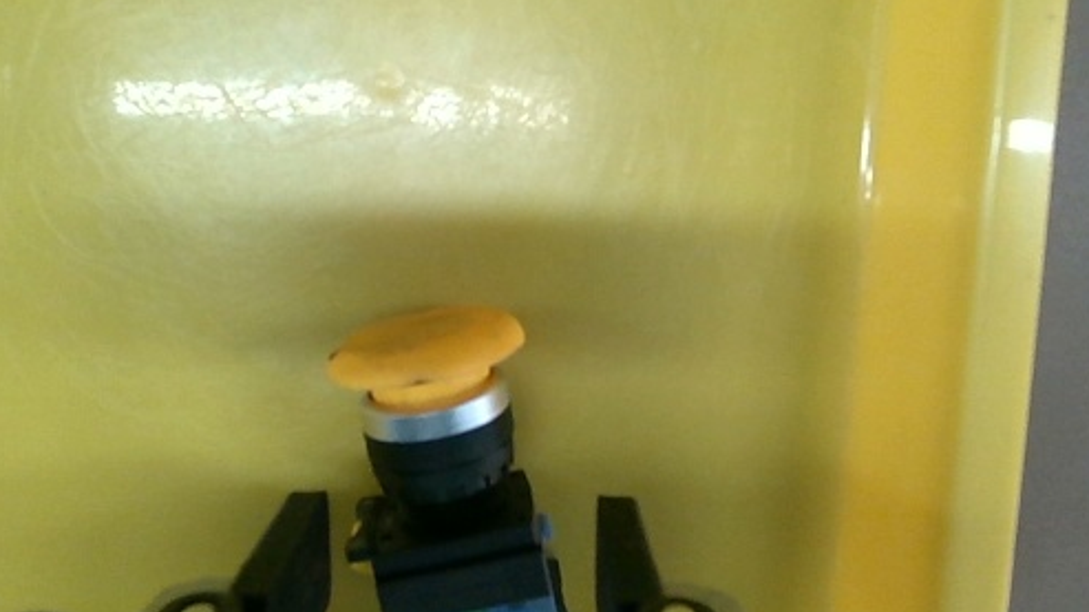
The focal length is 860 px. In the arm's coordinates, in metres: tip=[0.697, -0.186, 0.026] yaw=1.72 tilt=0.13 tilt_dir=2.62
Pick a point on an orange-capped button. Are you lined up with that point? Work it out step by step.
Orange-capped button: pixel (438, 427)
Going straight down, the gripper lands at: (466, 542)
Gap right in the picture: about -0.005 m
Gap up in the picture: about 0.023 m
Picture right, in the arm's axes = (cos(yaw), sin(yaw)) = (cos(1.72), sin(1.72)) = (-0.149, 0.989)
Picture up, in the arm's axes = (-sin(yaw), cos(yaw)) = (-0.989, -0.149)
Move = gap right * picture right + gap up * picture up = -0.005 * (-0.149, 0.989) + 0.023 * (-0.989, -0.149) = (-0.022, -0.008) m
New position = tip + move = (0.697, -0.186) + (-0.022, -0.008) = (0.675, -0.194) m
Distance to move = sqrt((-0.022)^2 + (-0.008)^2) = 0.023 m
Lined up (within 0.02 m)? 0.023 >= 0.02, so no
